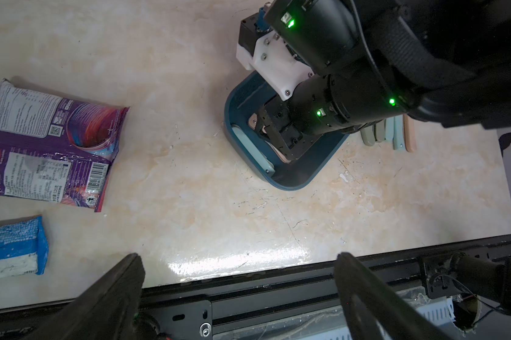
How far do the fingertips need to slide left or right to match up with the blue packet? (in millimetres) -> left: 257 millimetres
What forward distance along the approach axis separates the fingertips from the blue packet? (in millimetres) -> 96 millimetres
